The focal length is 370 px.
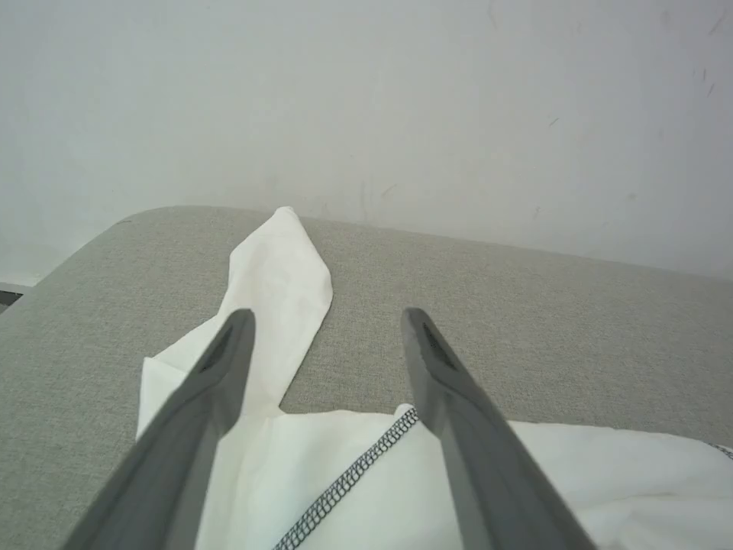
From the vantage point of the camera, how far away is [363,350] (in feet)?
0.873

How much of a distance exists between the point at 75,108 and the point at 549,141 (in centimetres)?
70.5

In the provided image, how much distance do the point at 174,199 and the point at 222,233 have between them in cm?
29.2

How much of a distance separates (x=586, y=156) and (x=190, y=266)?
21.14 inches

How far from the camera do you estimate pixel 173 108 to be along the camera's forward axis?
0.539 metres

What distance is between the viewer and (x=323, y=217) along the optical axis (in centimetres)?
62.3

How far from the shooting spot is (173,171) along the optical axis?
59.4 cm

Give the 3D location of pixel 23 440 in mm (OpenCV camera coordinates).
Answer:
(-191, 92, 184)

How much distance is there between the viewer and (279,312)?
285mm

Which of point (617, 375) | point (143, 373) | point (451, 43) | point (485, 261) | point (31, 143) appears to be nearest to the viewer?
point (143, 373)

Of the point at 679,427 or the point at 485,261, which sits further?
the point at 485,261

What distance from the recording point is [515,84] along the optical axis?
498mm

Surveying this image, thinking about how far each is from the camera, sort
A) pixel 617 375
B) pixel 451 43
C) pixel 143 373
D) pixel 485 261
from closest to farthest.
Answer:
pixel 143 373 → pixel 617 375 → pixel 485 261 → pixel 451 43

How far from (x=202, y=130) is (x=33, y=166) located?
0.336m

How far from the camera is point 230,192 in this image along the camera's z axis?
60.7 cm

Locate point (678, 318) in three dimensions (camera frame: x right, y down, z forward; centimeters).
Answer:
(29.2, 4.1, 35.6)

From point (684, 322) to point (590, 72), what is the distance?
0.328 m

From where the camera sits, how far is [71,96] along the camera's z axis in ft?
1.756

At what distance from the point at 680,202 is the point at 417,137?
0.403m

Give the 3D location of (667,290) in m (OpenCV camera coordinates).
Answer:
(0.318, 0.017, 0.404)

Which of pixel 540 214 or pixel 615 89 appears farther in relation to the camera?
pixel 540 214

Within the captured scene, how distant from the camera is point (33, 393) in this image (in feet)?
0.689

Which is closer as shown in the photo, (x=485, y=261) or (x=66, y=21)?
(x=485, y=261)
